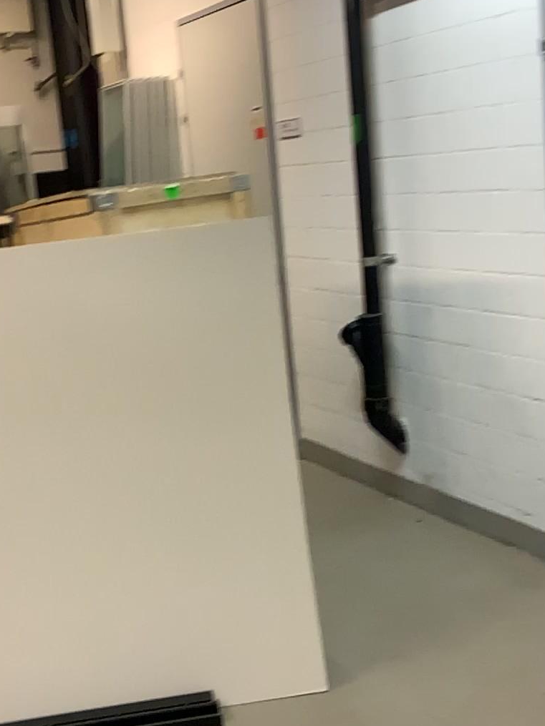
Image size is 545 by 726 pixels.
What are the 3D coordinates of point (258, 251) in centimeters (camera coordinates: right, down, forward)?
(-4, -32, 329)

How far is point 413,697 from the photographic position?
10.7 ft

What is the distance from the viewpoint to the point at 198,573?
3.33 m

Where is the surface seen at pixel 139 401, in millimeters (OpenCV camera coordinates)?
(-384, 112, 3280)

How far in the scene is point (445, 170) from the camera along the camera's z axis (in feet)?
14.3

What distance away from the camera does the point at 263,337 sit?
3.31 m

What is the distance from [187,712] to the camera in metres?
3.18

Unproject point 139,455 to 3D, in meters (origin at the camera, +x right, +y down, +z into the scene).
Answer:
(-0.39, 0.27, 3.29)

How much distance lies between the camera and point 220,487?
10.9ft

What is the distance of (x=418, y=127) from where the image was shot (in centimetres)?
450

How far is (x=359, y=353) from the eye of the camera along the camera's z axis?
4.81 m

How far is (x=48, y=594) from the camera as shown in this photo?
10.7 feet
